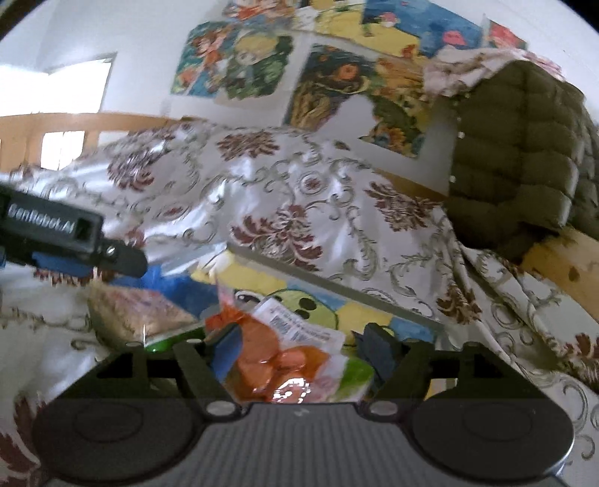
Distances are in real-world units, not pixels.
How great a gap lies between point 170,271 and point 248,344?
0.197m

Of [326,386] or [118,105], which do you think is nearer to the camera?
[326,386]

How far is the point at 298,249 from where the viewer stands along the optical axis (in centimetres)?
47.9

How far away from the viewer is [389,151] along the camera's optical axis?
0.947 m

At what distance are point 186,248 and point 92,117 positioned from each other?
49.3 centimetres

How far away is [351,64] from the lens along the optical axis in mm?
845

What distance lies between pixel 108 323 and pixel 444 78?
3.410 ft

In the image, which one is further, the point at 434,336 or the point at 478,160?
the point at 478,160

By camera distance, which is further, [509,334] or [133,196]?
[133,196]

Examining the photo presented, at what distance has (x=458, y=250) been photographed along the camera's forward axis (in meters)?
0.548

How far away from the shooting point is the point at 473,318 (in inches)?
13.89

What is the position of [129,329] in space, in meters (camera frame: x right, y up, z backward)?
(-0.138, -0.054, -0.185)

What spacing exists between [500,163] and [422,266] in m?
0.366

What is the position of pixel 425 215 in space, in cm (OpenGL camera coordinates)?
(35.4, 13.1, -74.2)

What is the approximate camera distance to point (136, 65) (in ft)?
3.008

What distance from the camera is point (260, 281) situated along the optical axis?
1.283 feet

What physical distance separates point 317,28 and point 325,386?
3.818ft

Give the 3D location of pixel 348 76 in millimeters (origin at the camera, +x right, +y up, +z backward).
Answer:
(169, 685, -864)

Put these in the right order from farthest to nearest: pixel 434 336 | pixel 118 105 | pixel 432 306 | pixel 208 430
pixel 118 105 → pixel 432 306 → pixel 434 336 → pixel 208 430

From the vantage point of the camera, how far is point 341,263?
1.577ft

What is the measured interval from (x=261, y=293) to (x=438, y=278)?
1.161 feet

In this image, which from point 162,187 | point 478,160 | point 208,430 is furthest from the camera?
point 478,160

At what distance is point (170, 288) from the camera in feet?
1.026
